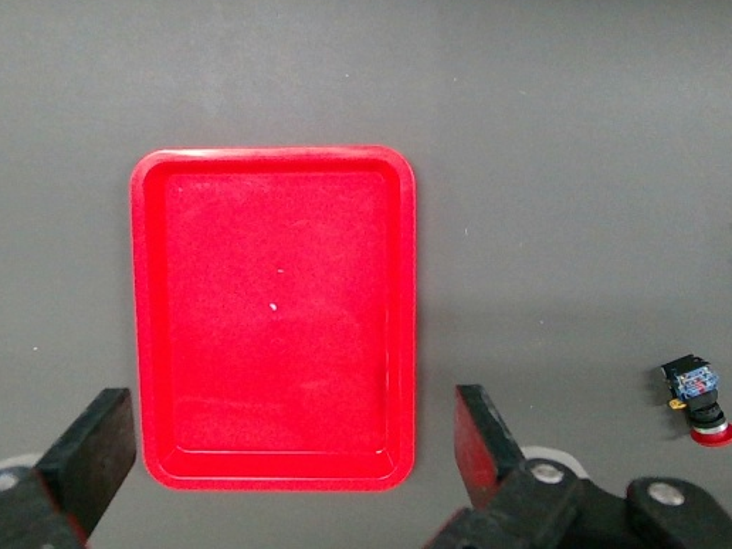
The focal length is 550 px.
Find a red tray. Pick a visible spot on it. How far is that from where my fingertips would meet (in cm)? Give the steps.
Where the fingertips would meet: at (296, 422), depth: about 16.4 cm
Red tray: at (274, 254), depth: about 54.0 cm
Ahead = object depth - fingertip depth = 54.0 - 16.4 = 37.6 cm
Right of the fingertips: about -4.5 cm
Down from the fingertips: about -2.3 cm
Distance = sqrt(ahead^2 + right^2 + down^2) = sqrt(37.6^2 + (-4.5)^2 + (-2.3)^2) = 37.9 cm
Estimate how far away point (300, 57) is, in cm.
52.3
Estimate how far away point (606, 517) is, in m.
0.099
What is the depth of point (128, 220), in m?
0.543
